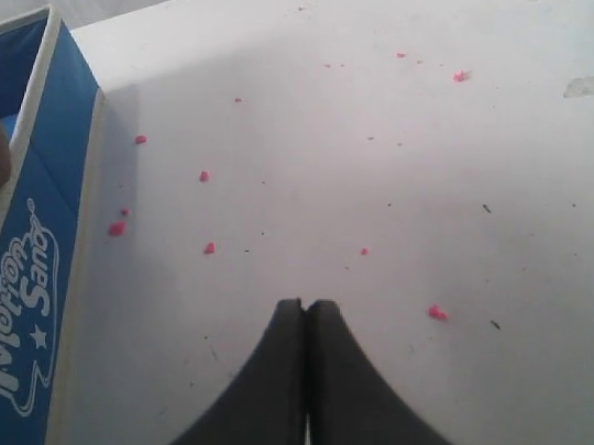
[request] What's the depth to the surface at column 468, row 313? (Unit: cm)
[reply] 26.3 cm.
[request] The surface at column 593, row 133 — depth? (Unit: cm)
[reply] 32.5 cm.
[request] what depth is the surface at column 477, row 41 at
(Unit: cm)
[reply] 42.6 cm.
